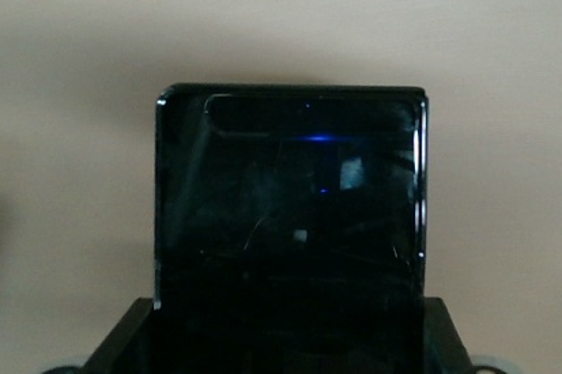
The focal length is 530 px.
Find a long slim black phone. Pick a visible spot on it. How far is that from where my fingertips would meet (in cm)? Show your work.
Where the fingertips would meet: at (288, 318), depth ≈ 16.4 cm
Long slim black phone: at (291, 187), depth ≈ 13.0 cm
Forward = object depth - fingertip depth = 13.0 - 16.4 = -3.4 cm
Right of the fingertips ≈ 0.3 cm
Down from the fingertips ≈ -4.5 cm
Total distance = √(forward² + right² + down²) = √((-3.4)² + 0.3² + (-4.5)²) = 5.6 cm
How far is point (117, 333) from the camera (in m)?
0.131
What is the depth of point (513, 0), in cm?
20.6
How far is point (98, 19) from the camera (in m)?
0.203
